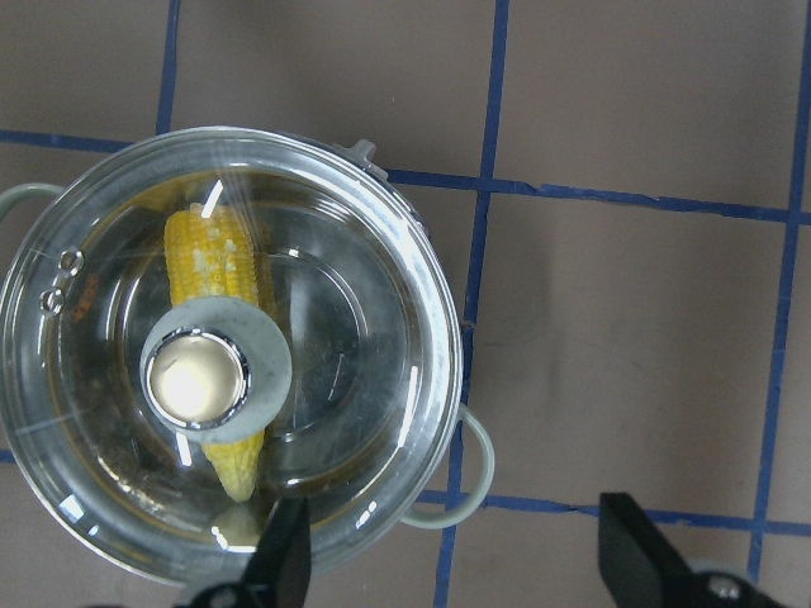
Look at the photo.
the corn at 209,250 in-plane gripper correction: left: 13 cm; up: 7 cm
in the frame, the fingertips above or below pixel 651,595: above
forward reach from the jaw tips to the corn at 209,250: 19 cm
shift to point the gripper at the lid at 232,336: left: 9 cm; up: 3 cm
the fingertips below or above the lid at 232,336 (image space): below
